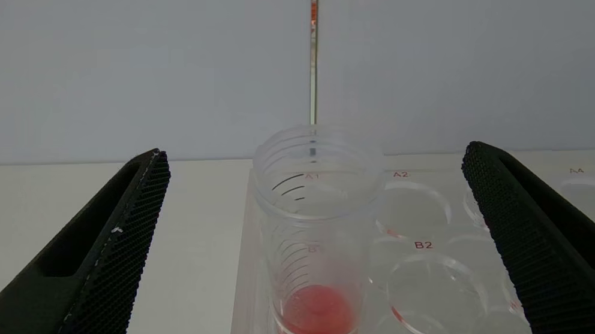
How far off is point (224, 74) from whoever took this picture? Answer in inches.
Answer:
9.5
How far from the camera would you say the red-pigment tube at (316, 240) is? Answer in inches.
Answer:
6.2
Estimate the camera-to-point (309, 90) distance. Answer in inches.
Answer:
9.9
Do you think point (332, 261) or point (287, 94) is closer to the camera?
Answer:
point (332, 261)
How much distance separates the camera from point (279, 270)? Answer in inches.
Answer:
5.7
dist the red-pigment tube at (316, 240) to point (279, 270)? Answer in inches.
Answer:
0.9
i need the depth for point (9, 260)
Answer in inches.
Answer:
8.6
